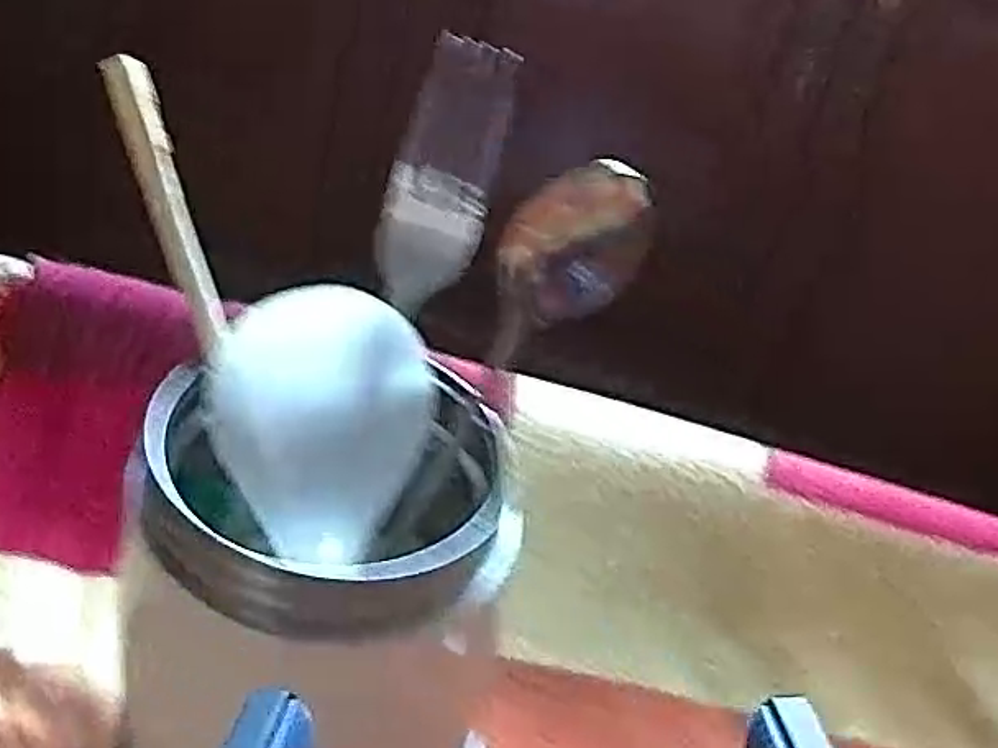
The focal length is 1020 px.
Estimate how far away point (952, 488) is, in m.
1.143
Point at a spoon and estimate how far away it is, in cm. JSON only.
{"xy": [322, 387], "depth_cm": 22.5}
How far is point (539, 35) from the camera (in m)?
0.908
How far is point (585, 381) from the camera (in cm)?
116.5
